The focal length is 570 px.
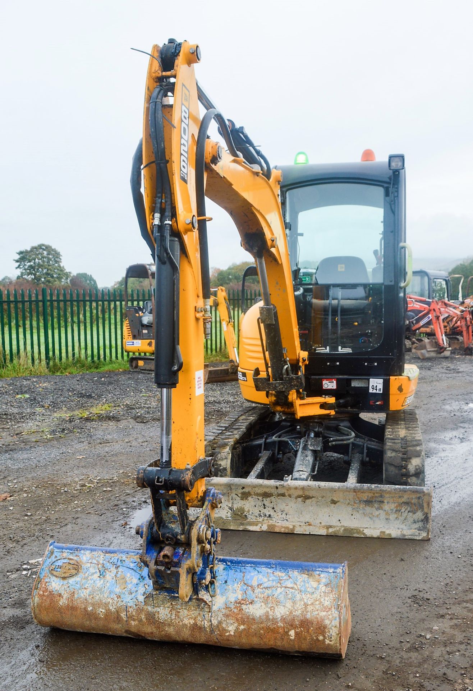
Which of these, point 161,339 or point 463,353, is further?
point 463,353

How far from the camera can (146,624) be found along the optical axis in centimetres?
283

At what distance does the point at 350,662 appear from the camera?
2.77 meters

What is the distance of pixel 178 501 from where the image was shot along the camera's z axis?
2.67m

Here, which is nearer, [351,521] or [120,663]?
[120,663]

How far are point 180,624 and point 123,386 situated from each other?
27.6 feet

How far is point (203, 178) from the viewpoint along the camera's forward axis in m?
3.00

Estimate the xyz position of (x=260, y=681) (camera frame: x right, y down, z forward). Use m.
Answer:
(0.11, 1.57, 2.64)

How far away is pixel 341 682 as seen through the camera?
8.63 ft

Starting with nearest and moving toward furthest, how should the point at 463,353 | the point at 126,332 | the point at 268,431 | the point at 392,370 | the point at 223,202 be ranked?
the point at 223,202 → the point at 392,370 → the point at 268,431 → the point at 126,332 → the point at 463,353

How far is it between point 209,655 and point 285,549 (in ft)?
4.08

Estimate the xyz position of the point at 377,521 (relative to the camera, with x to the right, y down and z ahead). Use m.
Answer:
(1.02, 1.27, 4.08)

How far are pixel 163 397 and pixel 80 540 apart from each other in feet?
6.60

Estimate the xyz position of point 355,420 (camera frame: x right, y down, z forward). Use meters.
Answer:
(1.19, 0.75, 5.63)

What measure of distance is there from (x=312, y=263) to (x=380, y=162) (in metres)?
1.10

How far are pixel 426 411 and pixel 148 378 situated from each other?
19.2 ft

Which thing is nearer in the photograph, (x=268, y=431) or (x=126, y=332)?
(x=268, y=431)

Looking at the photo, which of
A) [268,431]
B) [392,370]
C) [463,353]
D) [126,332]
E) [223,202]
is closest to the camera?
[223,202]

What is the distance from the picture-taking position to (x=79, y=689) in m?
2.61

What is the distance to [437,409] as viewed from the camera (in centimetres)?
896

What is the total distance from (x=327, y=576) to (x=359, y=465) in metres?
2.20

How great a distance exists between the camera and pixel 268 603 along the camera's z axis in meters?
2.79

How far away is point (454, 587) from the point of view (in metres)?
3.47
